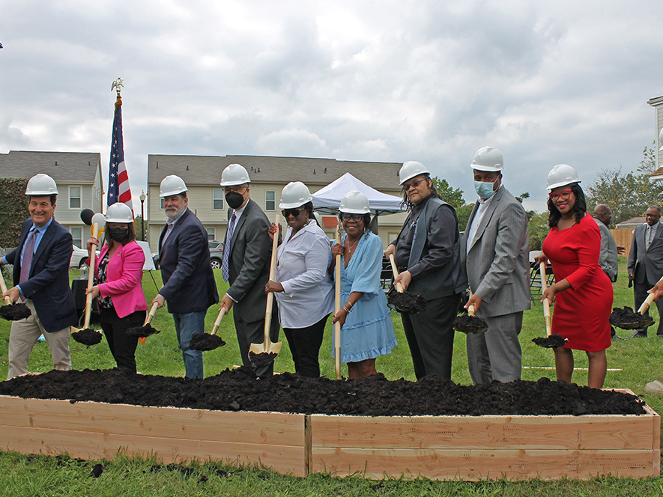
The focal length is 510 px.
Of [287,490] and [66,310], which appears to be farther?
[66,310]

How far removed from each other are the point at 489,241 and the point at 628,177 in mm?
39609

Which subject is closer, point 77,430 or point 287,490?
point 287,490

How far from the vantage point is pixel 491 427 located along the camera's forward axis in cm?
275

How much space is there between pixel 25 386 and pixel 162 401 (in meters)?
1.12

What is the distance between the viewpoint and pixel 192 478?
2854mm

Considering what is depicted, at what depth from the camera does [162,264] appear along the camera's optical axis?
424cm

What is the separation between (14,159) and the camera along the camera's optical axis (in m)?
34.1

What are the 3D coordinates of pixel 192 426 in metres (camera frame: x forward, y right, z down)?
(3.03, -0.82, 1.05)

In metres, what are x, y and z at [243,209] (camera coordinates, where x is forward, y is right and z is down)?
(4.27, -0.74, -0.32)

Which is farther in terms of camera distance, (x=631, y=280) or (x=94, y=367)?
(x=631, y=280)

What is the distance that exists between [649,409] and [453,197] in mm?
40722

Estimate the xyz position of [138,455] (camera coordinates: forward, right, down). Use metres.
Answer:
(3.10, -1.16, 1.25)

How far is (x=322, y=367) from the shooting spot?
6050 mm

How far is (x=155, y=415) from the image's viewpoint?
3094 mm

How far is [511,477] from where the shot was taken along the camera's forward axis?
2.74 metres

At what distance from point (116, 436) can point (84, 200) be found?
3314 cm

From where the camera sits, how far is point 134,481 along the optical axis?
2.86 meters

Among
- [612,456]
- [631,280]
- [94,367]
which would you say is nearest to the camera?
[612,456]

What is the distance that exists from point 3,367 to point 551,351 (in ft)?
21.8

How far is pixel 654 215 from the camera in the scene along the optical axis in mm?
7137

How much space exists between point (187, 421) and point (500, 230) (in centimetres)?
229

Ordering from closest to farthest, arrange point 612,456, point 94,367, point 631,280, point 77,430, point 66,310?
1. point 612,456
2. point 77,430
3. point 66,310
4. point 94,367
5. point 631,280
